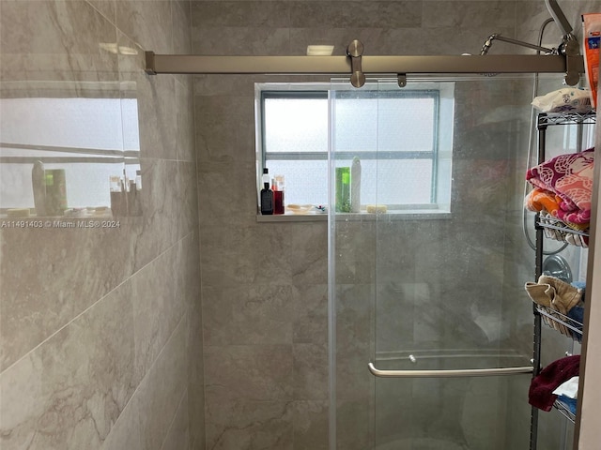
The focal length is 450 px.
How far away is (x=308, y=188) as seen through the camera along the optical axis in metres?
2.38

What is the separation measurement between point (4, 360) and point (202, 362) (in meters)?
1.65

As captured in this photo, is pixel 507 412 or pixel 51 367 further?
pixel 507 412

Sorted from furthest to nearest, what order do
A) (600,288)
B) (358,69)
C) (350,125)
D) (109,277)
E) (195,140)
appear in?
(195,140), (350,125), (358,69), (109,277), (600,288)

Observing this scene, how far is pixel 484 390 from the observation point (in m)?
1.68

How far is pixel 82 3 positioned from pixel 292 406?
196 cm

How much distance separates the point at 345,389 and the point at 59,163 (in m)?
1.30

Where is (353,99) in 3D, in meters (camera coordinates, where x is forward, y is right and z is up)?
(1.53, 0.18, 0.43)

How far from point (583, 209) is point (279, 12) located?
1514mm

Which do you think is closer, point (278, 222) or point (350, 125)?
point (350, 125)

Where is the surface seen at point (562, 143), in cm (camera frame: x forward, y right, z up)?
(154, 90, 28)

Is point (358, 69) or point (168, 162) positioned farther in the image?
point (168, 162)

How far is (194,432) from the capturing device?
6.58 feet

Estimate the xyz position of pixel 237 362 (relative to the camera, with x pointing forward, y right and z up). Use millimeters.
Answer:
(2234, -315, -684)

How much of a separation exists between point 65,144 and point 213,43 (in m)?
1.37

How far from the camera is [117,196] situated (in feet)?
3.59

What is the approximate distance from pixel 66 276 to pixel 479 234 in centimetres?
133

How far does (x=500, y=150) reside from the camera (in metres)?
1.57

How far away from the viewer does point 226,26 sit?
6.59ft

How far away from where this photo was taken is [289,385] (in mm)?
2252

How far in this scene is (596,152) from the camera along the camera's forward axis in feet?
1.93

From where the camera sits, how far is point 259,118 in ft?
7.50

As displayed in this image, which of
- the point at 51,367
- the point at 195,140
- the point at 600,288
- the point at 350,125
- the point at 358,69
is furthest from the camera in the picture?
the point at 195,140
